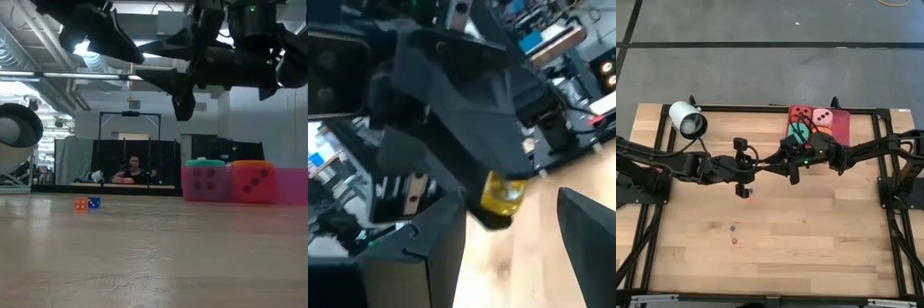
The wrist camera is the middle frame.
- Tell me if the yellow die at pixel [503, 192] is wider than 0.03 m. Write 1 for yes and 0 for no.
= 0
